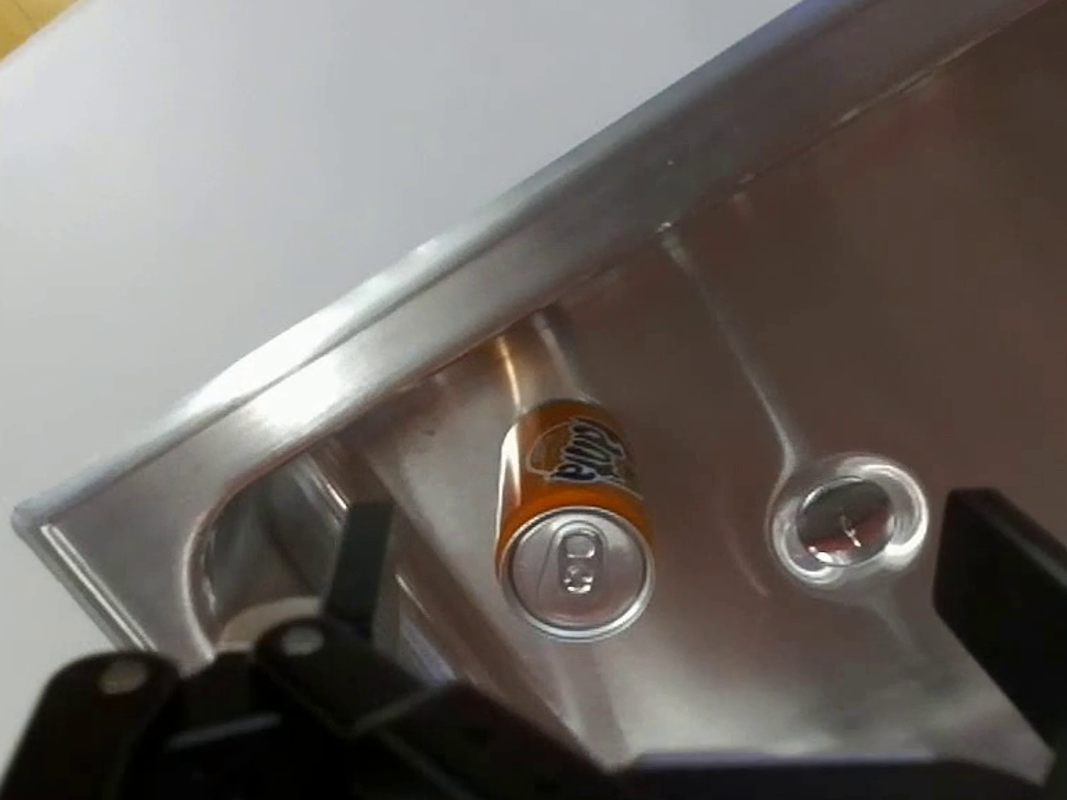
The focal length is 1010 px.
breadth of the drain seen at 851,508: 69 mm
the can grip opening: 51 mm
camera range to the drain seen at 851,508: 456 mm
